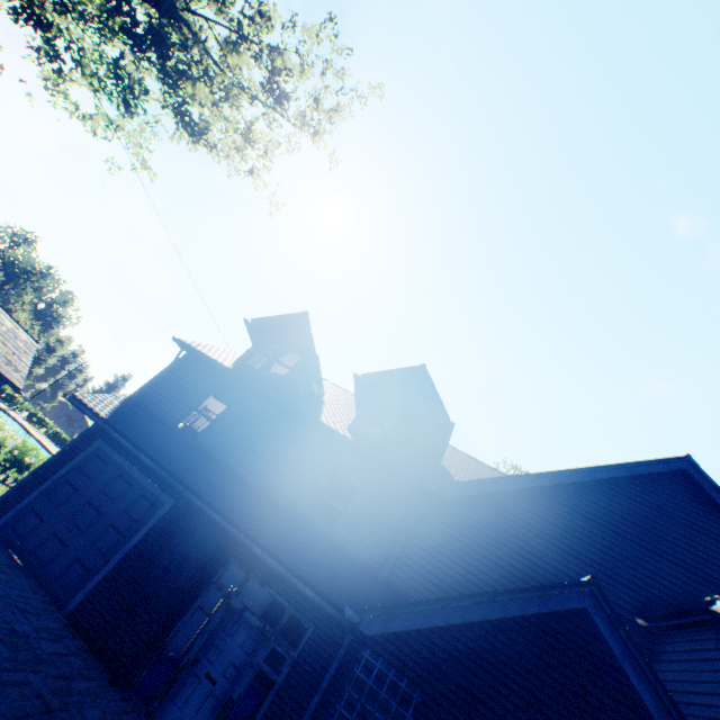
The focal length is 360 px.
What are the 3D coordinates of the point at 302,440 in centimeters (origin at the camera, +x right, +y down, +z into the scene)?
(-173, 240, 1073)

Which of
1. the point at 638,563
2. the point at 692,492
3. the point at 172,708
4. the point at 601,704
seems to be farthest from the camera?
the point at 692,492

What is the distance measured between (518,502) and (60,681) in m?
9.90

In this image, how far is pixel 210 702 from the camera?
712cm

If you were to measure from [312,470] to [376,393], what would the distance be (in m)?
3.37

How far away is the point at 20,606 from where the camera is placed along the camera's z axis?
705 centimetres

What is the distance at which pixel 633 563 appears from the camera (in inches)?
334

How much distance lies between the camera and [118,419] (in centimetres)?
1015

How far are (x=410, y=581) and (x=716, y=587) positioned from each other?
6.89 metres

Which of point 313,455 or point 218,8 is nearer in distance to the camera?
point 313,455

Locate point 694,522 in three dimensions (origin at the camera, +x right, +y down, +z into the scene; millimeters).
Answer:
(8404, 4082, 9039)

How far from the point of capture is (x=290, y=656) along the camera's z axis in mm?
7465

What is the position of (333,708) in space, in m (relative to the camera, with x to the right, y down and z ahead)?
(-0.38, 4.99, 5.16)

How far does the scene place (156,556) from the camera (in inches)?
345

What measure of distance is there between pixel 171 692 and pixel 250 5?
19.2m

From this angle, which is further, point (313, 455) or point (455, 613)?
point (313, 455)

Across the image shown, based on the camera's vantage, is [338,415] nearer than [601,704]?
No

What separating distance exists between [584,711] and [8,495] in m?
13.6

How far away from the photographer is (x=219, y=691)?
7.23 m

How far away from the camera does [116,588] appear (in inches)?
328

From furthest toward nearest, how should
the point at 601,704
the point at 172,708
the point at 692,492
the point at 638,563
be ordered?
the point at 692,492 > the point at 638,563 > the point at 172,708 > the point at 601,704

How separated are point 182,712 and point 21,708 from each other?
3.21 m

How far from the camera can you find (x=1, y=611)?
21.2 feet
